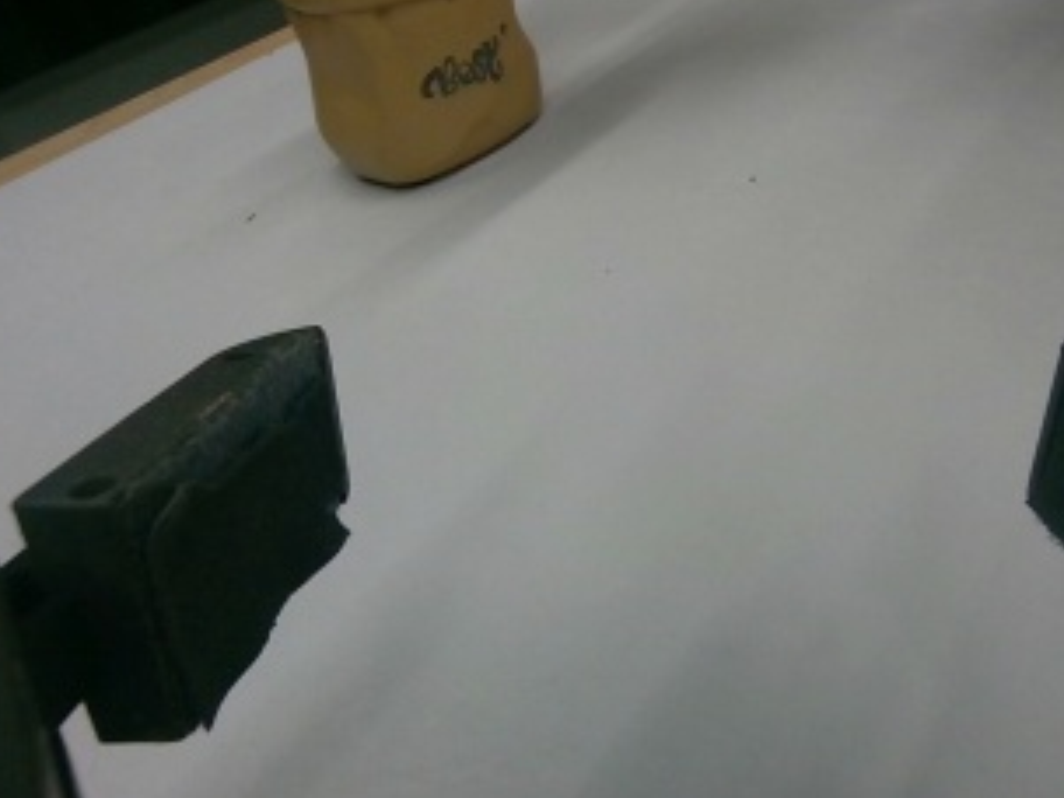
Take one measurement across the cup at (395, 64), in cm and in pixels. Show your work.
Actual span ≈ 7.5 cm
Edge pixels: (311, 90), (519, 28)
Span in pixels = √((519 − 311)² + (90 − 28)²) = 217 px
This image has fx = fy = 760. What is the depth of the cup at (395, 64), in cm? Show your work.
Depth = focal length × actual span / span in pixels = 760 × 7.5 / 217 = 26.3 cm
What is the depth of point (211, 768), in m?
0.133
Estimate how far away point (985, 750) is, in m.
0.117
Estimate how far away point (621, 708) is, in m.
0.130
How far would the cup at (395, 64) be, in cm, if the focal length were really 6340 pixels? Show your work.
Depth = focal length × actual span / span in pixels = 6340 × 7.5 / 217 = 219.1 cm
